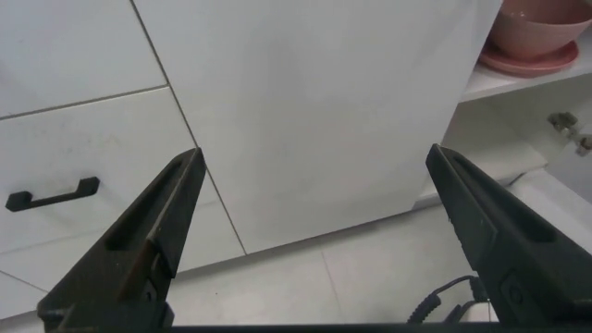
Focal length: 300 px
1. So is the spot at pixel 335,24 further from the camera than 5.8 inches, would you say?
yes
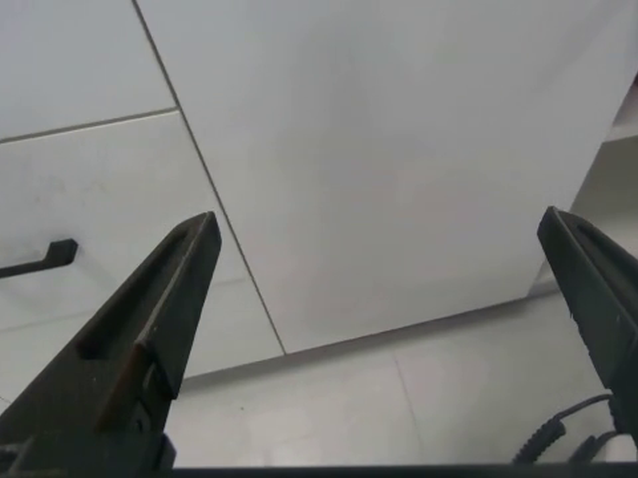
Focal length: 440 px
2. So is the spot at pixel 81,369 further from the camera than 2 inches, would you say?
yes
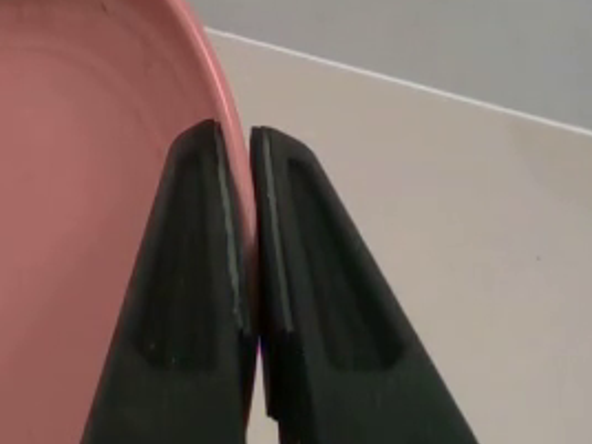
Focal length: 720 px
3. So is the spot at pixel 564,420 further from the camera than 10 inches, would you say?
yes
